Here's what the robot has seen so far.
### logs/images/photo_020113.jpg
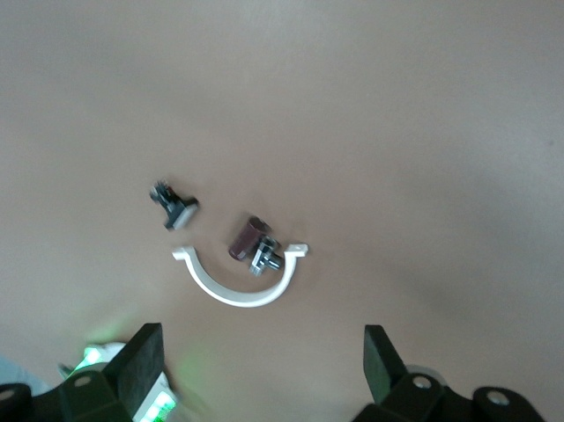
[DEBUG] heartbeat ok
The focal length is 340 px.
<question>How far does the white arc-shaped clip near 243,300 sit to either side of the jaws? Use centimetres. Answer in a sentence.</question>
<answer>I'd say 5.2cm left.</answer>
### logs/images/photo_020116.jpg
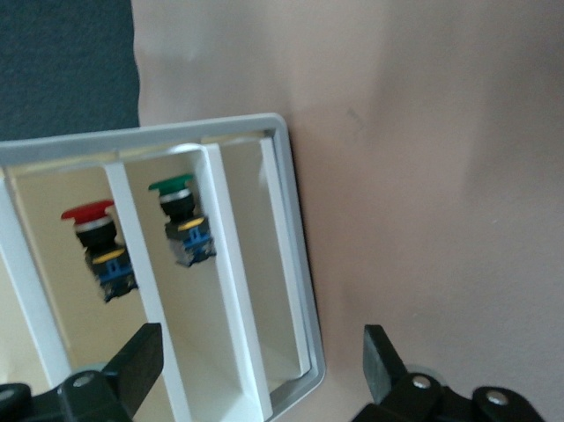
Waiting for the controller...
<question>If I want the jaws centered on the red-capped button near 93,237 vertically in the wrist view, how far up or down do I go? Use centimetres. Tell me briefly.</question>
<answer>Roughly 3.5cm up.</answer>
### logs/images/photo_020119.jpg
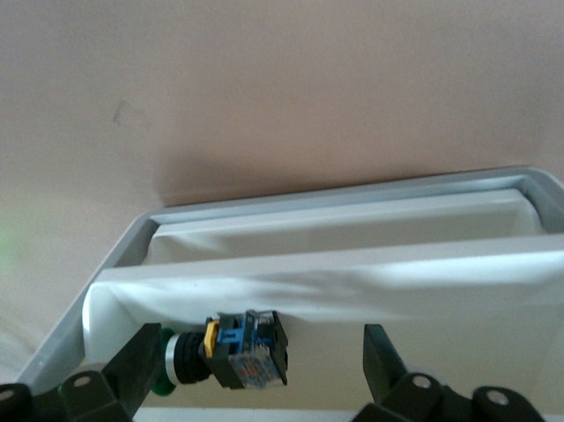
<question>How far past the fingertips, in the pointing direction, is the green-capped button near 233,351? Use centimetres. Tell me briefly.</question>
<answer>2.0cm forward.</answer>
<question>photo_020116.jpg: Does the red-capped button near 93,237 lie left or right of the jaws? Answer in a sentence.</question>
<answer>It's left for the red-capped button near 93,237.</answer>
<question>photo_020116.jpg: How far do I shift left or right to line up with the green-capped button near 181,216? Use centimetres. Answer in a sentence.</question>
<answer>It comes to 7.9cm left.</answer>
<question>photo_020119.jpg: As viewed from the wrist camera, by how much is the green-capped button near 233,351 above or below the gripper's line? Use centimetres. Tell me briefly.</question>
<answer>1.4cm down relative to the gripper axis.</answer>
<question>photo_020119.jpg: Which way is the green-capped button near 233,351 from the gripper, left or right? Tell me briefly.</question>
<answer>Easy: left.</answer>
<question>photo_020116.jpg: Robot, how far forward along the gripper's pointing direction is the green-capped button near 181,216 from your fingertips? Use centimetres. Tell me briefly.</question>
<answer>About 13.5cm.</answer>
